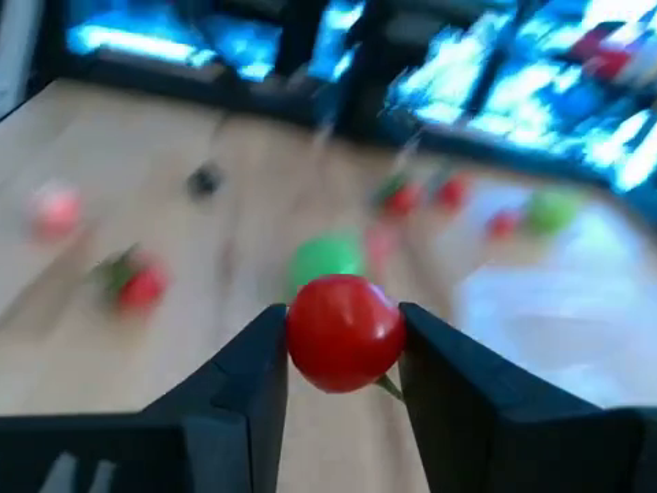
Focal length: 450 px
Prompt: What is the depth value of the small red ball at x=344, y=333 in mm?
Response: 92 mm

Prompt: From the camera's viewpoint, is the point at x=433, y=408 closer in than the point at x=611, y=269? Answer yes or no.
Response: yes

Prompt: quick q: the point at x=186, y=145 under 300 mm from the cam? Answer yes or no.
Response: no

Prompt: Checking: how far is the point at x=351, y=262 from my camera right now in mm?
Response: 292 mm

Prompt: Please compare the point at x=11, y=277 and the point at x=278, y=186 and say which is nearer to the camera.
Response: the point at x=11, y=277

Prompt: The point at x=323, y=249 from the point at x=351, y=262, distance in mm?
Response: 20 mm

Prompt: Estimate depth: the point at x=323, y=249. Give it in mm.
Response: 288 mm

